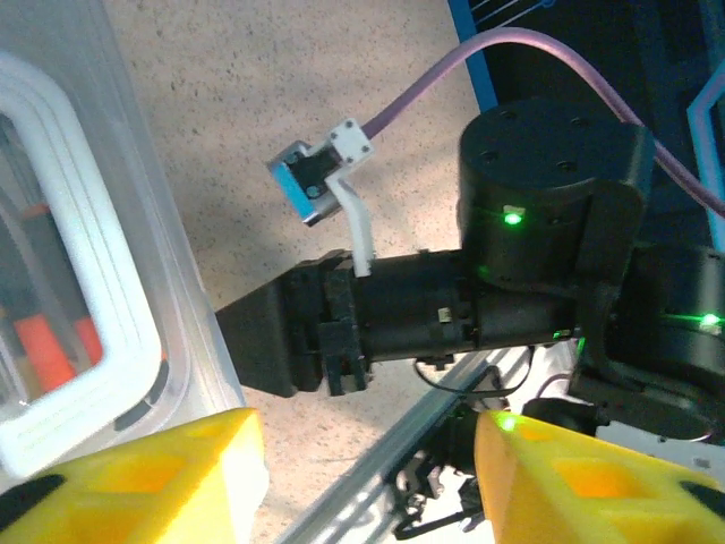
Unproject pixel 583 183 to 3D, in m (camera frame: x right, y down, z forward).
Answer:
(0.075, -0.030, 0.149)

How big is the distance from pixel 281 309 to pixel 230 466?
14.0 centimetres

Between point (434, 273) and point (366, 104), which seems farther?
point (366, 104)

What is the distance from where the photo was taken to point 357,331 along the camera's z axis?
210 millimetres

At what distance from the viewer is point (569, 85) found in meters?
0.549

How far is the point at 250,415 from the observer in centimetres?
8.7

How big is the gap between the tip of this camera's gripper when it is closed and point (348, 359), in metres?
0.115

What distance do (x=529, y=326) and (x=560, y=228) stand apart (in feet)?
0.224

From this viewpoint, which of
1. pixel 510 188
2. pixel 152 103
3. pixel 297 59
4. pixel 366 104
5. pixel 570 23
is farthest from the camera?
pixel 570 23

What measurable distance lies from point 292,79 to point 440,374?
12.34 inches

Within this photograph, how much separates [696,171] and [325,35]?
436mm

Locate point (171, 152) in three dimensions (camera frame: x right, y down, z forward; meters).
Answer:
(-0.127, -0.079, 0.292)

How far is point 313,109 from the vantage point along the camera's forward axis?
1.241 feet

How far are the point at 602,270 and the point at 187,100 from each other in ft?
0.912

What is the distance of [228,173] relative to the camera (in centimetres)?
31.8

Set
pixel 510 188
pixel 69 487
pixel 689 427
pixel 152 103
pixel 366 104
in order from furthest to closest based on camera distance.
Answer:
pixel 366 104 > pixel 152 103 > pixel 689 427 > pixel 510 188 > pixel 69 487

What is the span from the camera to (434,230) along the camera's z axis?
47.4 centimetres

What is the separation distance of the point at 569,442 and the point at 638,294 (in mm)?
156

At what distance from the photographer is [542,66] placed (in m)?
0.561

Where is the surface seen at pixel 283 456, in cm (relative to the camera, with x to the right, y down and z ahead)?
(-5.8, 13.7, 32.5)

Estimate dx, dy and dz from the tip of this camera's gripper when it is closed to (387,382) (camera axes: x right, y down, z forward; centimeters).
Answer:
(2.2, 6.8, 31.2)

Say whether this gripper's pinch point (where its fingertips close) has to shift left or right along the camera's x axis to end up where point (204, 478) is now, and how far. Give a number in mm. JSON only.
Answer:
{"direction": "left", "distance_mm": 25}

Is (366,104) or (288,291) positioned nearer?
(288,291)

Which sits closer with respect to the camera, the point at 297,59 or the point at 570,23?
the point at 297,59

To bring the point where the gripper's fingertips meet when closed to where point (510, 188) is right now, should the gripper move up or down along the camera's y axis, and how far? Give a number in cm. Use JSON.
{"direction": "up", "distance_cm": 6.3}

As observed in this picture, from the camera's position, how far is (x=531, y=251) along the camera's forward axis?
17.2 centimetres

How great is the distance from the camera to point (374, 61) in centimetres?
43.8
